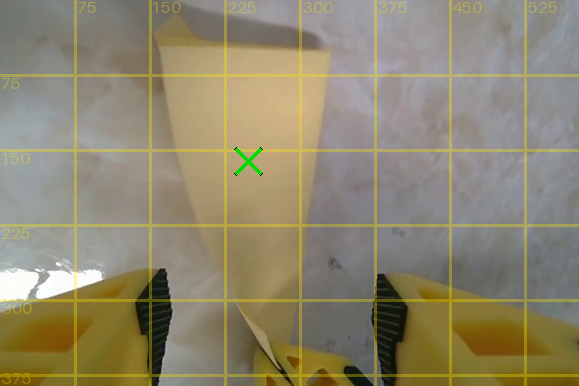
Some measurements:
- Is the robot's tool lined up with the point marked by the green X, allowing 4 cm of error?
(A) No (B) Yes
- B
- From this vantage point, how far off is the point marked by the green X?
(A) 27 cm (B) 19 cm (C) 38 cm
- B
